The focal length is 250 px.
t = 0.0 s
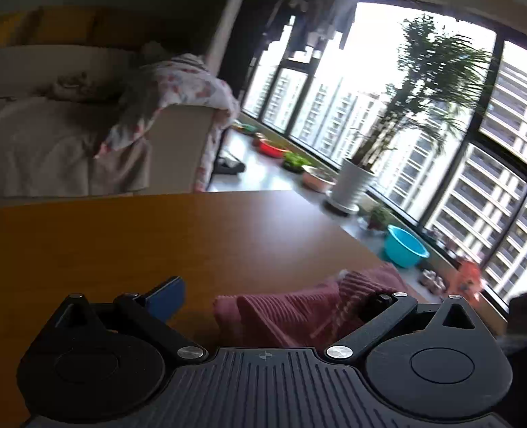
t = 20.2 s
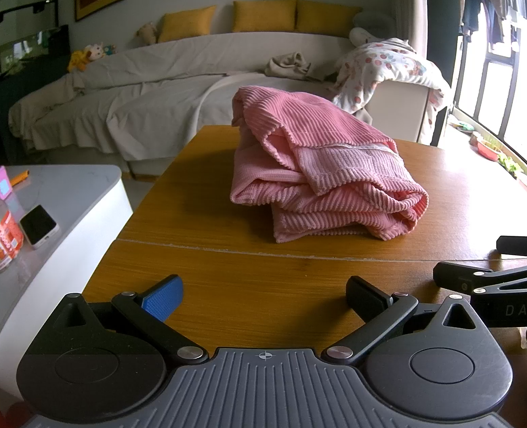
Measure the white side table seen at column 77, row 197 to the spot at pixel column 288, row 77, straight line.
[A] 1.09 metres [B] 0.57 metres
A

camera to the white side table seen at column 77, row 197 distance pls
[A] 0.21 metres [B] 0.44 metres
B

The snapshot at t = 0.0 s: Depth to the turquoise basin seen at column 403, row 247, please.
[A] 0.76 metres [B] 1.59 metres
B

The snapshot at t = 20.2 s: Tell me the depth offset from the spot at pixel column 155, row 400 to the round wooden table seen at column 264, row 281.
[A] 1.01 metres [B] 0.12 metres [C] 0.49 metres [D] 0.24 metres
B

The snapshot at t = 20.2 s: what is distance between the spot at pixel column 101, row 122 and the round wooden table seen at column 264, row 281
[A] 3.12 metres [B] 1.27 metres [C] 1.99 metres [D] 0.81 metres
B

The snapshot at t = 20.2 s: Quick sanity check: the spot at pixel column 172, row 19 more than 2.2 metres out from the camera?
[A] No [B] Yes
A

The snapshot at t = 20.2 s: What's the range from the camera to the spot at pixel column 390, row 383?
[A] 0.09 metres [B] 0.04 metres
B

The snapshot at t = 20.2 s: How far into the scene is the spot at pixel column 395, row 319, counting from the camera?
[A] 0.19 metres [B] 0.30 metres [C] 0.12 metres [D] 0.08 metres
D

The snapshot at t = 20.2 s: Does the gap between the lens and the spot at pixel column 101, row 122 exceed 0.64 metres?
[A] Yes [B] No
A

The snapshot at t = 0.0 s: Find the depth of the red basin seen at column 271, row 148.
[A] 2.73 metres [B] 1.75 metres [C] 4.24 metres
A

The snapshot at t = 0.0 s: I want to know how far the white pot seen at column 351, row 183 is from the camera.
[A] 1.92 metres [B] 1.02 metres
A

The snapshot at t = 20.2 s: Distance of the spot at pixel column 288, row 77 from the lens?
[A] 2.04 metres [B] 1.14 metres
B

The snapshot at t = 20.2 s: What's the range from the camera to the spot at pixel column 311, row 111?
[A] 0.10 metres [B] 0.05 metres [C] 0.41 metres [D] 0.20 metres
D

